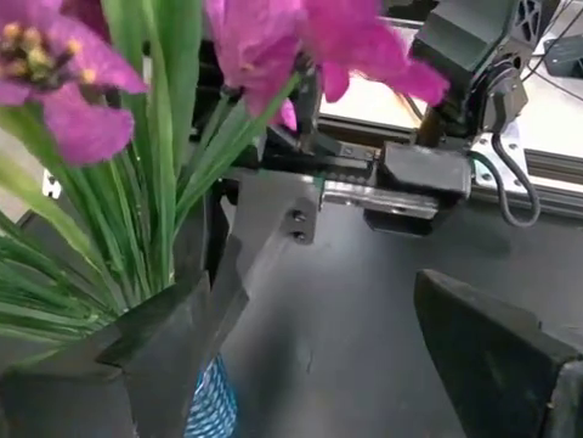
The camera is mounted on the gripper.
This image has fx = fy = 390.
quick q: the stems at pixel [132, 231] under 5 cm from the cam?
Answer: No.
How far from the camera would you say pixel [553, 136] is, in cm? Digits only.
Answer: 44.0
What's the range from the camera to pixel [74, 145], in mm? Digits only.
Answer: 93
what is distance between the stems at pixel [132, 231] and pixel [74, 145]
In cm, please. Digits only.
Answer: 3.6
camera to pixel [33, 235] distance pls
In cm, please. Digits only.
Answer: 35.1
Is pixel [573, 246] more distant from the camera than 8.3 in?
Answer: Yes.
